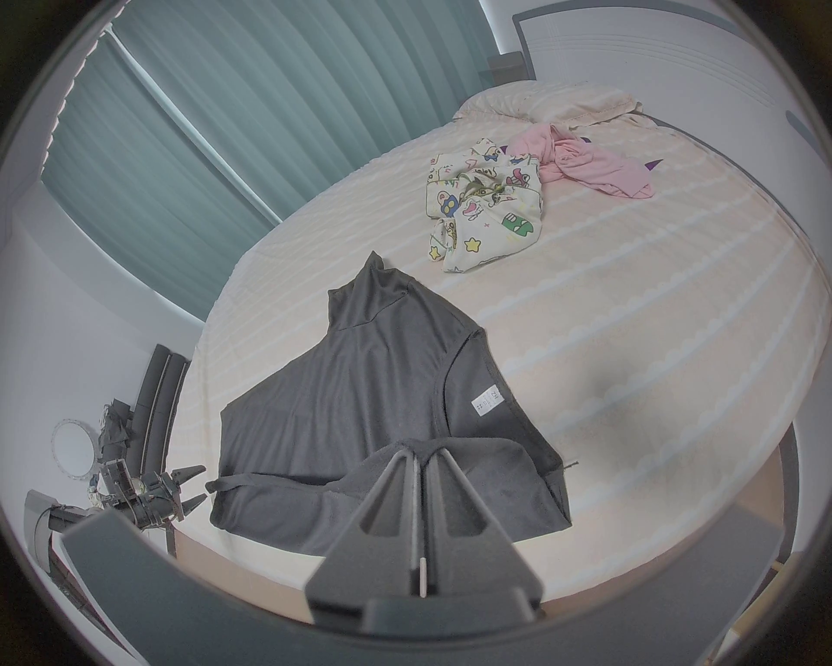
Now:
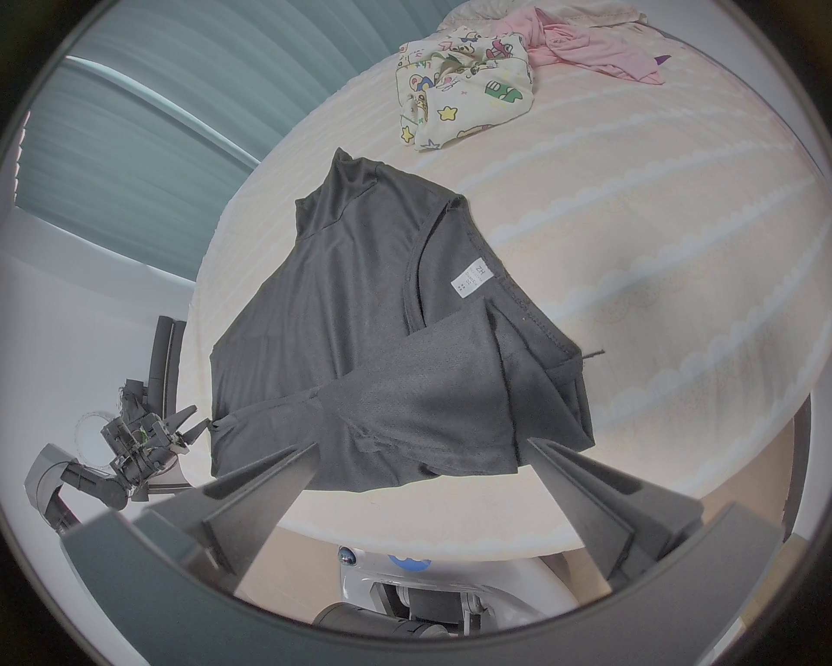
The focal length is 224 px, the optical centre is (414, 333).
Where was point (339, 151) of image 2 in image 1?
[375, 256]
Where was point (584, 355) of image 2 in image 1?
[565, 466]
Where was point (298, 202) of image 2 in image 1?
[330, 292]
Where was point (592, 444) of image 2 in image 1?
[569, 524]
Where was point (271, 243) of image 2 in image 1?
[298, 320]
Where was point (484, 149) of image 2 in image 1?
[499, 280]
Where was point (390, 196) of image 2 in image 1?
[420, 312]
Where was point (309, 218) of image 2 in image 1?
[341, 310]
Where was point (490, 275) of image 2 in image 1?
[502, 399]
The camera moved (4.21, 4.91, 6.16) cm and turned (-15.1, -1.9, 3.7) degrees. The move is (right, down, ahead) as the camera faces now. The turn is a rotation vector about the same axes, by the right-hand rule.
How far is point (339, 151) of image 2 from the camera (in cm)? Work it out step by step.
Match in image 1: (375, 256)
Lens distortion: too large to triangulate
Depth ≈ 26.8 cm
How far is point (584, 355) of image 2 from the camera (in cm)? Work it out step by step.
Match in image 1: (565, 466)
Lens distortion: too large to triangulate
Depth ≈ 12.7 cm
